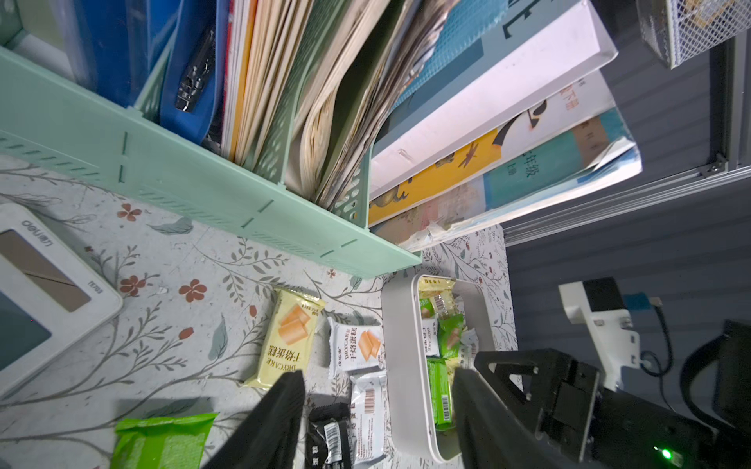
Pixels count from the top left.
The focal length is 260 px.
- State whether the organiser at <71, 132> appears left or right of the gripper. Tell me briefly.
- Left!
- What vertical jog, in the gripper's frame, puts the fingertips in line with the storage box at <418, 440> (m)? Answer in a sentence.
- That's 0.215 m down, gripper frame.
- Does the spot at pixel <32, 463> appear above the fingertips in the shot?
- No.
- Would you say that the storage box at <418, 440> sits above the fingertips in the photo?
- No.
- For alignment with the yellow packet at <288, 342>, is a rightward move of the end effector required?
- No.
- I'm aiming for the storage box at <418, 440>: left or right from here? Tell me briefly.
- Going by the photo, right.
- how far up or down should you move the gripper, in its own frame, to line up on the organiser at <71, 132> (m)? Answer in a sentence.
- Offset is 0.070 m up.
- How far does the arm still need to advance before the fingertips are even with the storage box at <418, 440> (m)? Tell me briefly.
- The storage box at <418, 440>: 0.091 m.
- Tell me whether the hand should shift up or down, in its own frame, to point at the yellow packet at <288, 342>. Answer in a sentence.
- Shift down.
